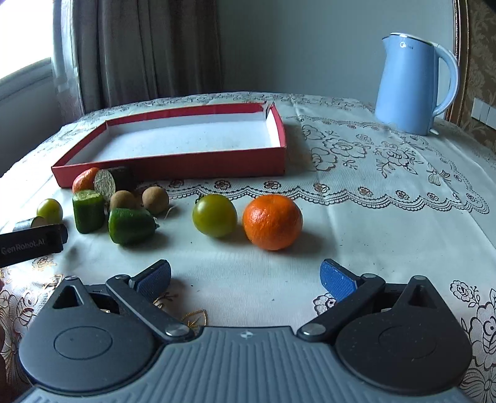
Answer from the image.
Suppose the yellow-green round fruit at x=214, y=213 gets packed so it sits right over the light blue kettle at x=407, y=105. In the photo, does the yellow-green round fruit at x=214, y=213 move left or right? right
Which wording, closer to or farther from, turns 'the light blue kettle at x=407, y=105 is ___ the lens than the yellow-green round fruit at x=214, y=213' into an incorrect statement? closer to
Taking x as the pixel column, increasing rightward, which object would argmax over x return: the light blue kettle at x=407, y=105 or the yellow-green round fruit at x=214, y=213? the light blue kettle
